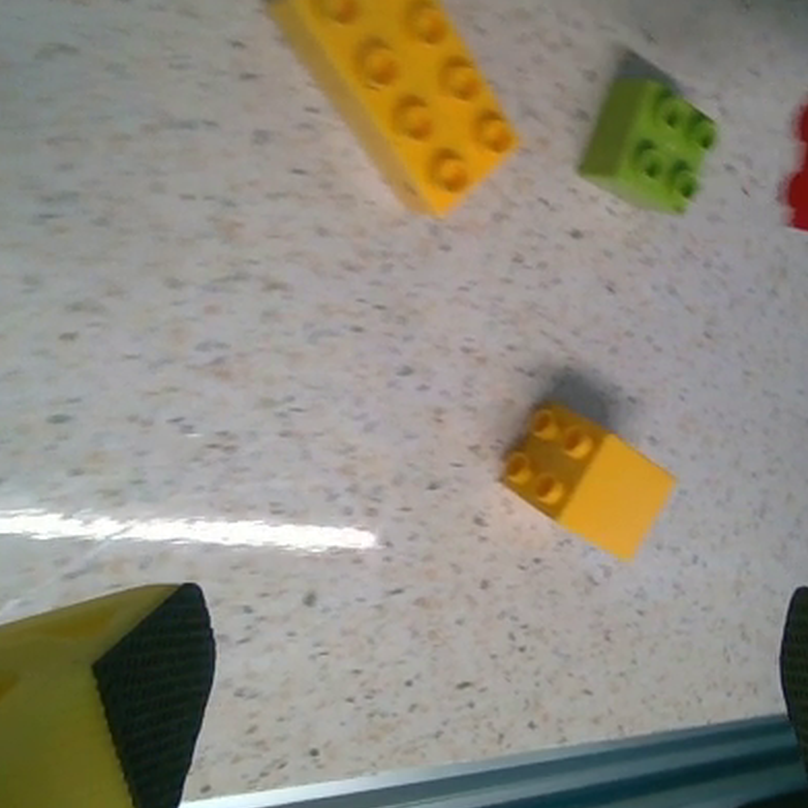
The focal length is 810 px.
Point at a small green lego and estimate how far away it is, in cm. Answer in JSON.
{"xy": [651, 145], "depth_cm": 23.8}
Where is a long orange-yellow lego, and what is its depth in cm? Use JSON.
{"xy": [397, 67], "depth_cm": 18.9}
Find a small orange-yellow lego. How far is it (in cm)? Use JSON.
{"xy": [585, 480], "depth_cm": 24.0}
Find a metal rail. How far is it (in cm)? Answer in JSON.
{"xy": [507, 778], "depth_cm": 30.0}
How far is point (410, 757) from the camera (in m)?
0.270
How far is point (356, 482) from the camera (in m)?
0.234
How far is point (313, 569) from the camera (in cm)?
23.3
